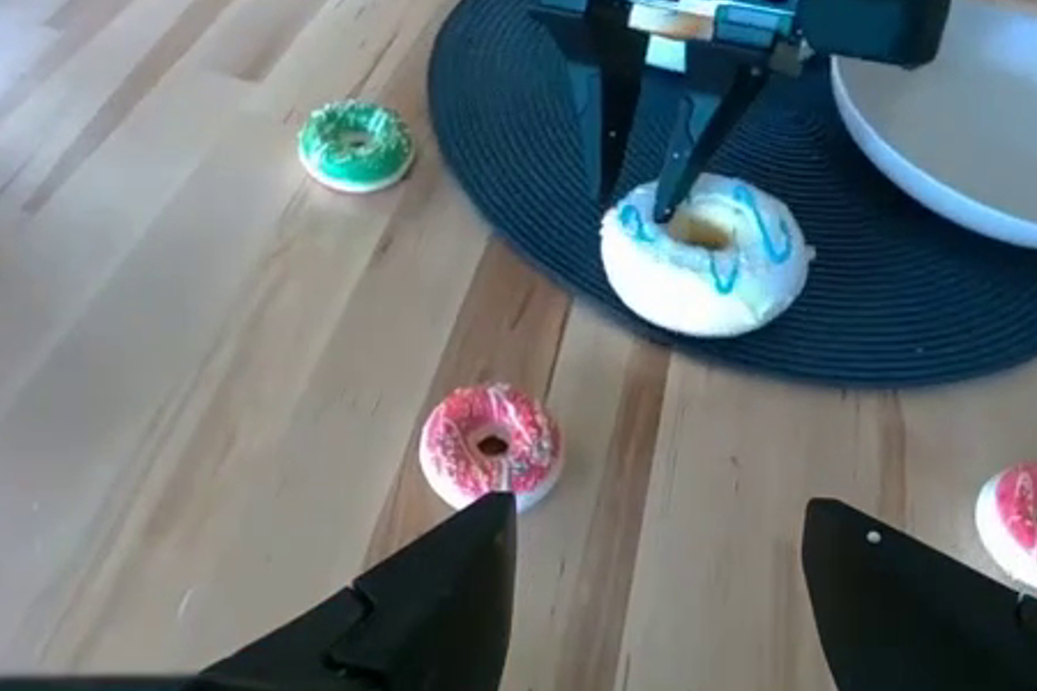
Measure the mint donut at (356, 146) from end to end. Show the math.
Actual size ≈ 4.8 cm
Edge pixels: (301, 136), (412, 158)
Apparent size = √((412 - 301)² + (158 - 136)²) = 113 px
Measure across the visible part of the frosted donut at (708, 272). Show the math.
Actual size ≈ 8.8 cm
Edge pixels: (602, 254), (812, 254)
Apparent size = 812 - 602 = 210 px
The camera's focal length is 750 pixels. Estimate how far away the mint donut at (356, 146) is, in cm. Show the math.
Distance from the camera = focal length × actual size / apparent size = 750 × 4.8 / 113 = 31.9 cm
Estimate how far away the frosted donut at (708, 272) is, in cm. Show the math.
Distance from the camera = focal length × actual size / apparent size = 750 × 8.8 / 210 = 31.4 cm
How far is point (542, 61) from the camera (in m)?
0.406
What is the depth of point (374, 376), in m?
0.284
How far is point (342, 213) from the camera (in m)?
0.328
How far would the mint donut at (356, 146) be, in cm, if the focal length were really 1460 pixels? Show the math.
Distance from the camera = focal length × actual size / apparent size = 1460 × 4.8 / 113 = 62.0 cm
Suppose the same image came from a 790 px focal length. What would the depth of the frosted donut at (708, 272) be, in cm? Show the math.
Distance from the camera = focal length × actual size / apparent size = 790 × 8.8 / 210 = 33.1 cm
